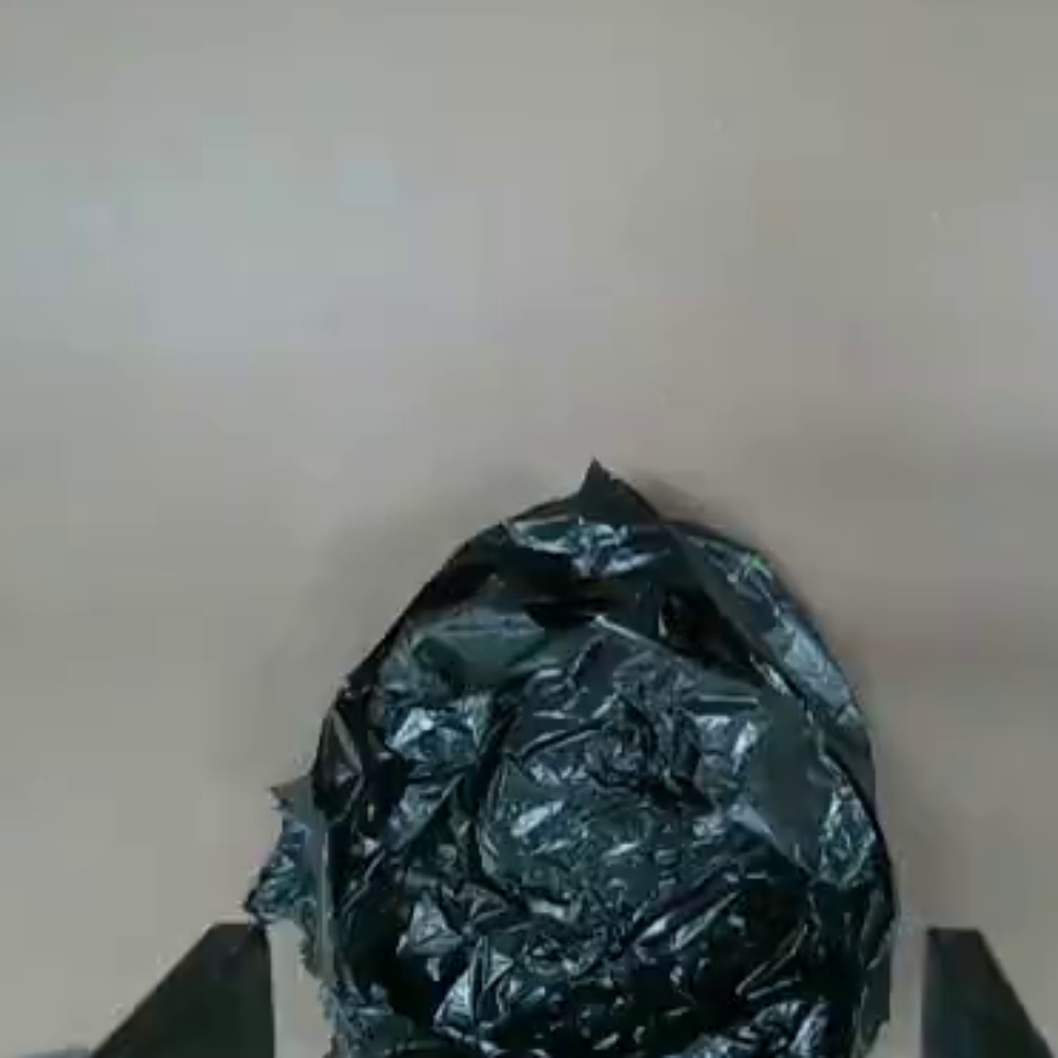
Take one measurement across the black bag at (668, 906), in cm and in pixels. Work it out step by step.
Physical size ≈ 30.8 cm
Opposite edges: (326, 719), (882, 1023)
Size in the image = √((882 − 326)² + (1023 − 719)²) = 634 px
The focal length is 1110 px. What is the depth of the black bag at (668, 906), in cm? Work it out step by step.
Distance = focal length × physical size ÷ size in the image = 1110 × 30.8 ÷ 634 = 53.9 cm
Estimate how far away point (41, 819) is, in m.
0.605
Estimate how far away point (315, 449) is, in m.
0.563
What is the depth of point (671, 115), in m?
0.532
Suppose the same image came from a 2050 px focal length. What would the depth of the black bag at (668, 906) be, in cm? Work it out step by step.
Distance = focal length × physical size ÷ size in the image = 2050 × 30.8 ÷ 634 = 99.6 cm
